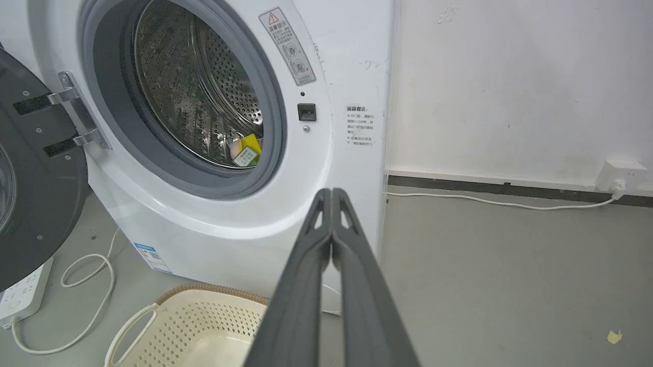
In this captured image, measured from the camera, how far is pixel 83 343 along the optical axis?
1.848 ft

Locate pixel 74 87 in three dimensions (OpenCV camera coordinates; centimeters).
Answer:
(-40.9, -15.2, 39.0)

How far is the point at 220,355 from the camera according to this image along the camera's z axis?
521 millimetres

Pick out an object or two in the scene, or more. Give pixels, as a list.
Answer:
- white power strip (23,292)

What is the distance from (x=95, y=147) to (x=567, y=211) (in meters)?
1.231

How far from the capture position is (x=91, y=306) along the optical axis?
642 mm

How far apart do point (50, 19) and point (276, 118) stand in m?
0.367

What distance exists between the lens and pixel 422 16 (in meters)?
0.639

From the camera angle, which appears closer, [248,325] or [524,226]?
[248,325]

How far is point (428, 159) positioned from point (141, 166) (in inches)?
31.72

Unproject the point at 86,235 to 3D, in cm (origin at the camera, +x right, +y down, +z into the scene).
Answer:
(-85.4, 19.8, 86.6)

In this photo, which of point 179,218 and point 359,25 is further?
point 179,218

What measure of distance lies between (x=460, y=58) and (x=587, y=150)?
467mm

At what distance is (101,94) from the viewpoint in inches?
15.22

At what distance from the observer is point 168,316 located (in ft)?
1.598

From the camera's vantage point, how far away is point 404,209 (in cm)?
84.0

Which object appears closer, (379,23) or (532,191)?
(379,23)

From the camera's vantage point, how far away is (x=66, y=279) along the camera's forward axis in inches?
28.37
